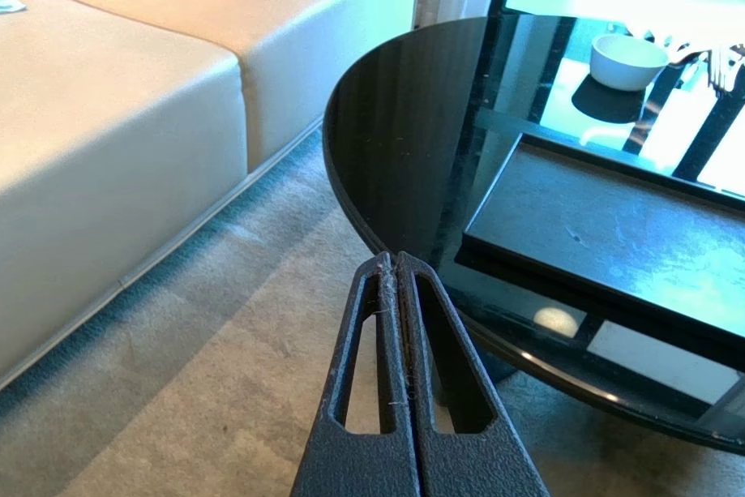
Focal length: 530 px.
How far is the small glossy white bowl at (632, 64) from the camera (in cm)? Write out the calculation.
Actual span ≈ 10.6 cm
Opposite edges: (591, 56), (661, 70)
Span in pixels = √((661 − 591)² + (70 − 56)²) = 71 px
Depth = focal length × actual span ÷ span in pixels = 530 × 10.6 ÷ 71 = 79.1 cm
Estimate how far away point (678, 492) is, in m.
0.853
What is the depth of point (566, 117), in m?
0.773
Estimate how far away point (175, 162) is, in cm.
90.6
